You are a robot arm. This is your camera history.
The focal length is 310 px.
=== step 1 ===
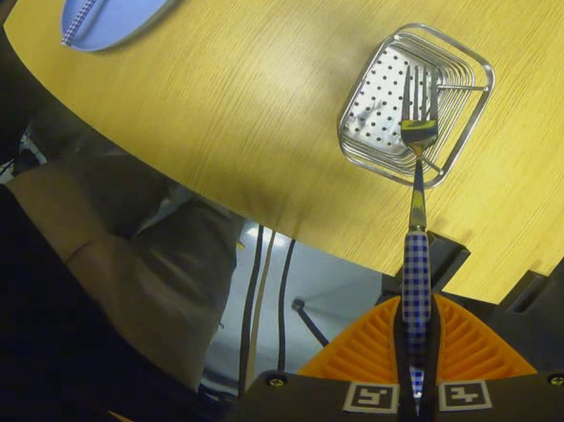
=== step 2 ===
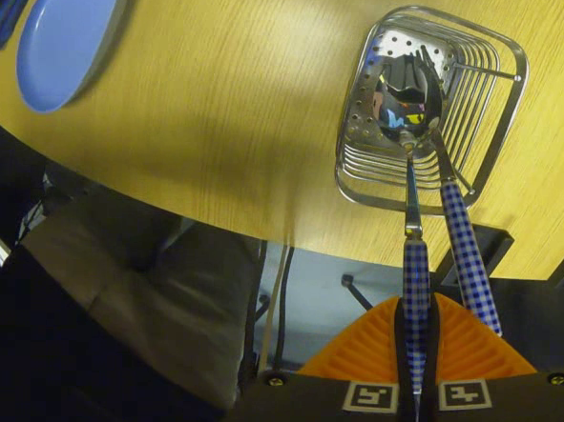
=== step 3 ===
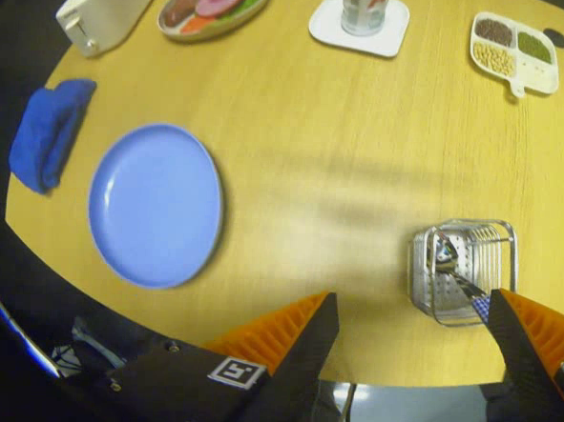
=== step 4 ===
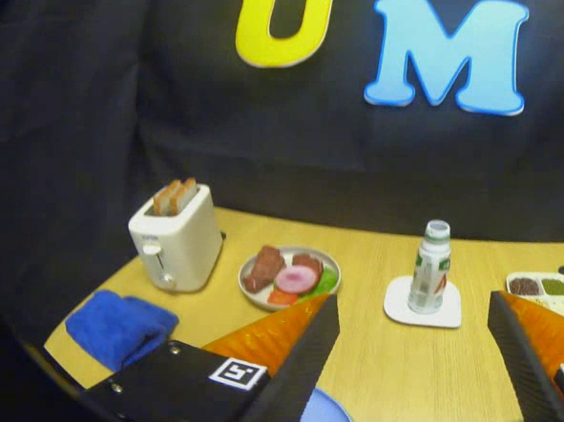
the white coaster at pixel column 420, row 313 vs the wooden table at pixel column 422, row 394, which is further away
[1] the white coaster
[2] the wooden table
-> [1]
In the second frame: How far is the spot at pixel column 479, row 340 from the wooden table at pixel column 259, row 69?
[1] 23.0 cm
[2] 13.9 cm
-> [1]
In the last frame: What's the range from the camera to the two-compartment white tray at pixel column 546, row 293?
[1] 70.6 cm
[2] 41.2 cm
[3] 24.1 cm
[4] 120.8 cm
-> [2]
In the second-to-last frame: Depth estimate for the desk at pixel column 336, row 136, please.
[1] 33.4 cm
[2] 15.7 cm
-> [1]
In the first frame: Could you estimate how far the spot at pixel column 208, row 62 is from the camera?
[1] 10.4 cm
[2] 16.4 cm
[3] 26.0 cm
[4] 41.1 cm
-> [3]
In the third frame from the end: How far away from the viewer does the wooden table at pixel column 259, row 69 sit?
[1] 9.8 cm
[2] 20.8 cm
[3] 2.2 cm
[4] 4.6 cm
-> [2]
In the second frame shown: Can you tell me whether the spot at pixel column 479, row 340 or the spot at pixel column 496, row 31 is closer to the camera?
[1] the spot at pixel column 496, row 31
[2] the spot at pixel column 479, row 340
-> [2]
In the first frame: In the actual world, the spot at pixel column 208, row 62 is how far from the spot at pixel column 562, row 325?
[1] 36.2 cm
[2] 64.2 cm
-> [2]
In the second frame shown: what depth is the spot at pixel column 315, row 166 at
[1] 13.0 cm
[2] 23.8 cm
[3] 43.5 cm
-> [2]
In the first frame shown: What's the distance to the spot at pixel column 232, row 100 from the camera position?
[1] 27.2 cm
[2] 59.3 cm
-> [1]
